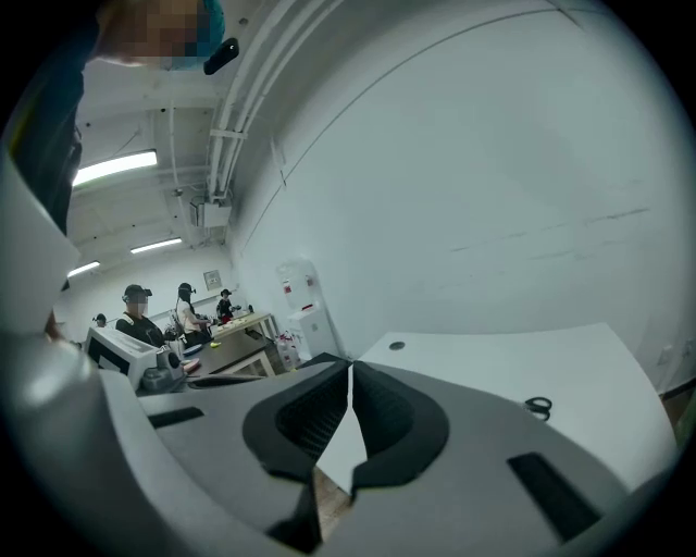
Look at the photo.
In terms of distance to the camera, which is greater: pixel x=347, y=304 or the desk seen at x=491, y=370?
pixel x=347, y=304
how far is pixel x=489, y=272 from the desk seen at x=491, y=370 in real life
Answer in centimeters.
43.8
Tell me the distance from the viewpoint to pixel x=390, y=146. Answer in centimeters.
71.8
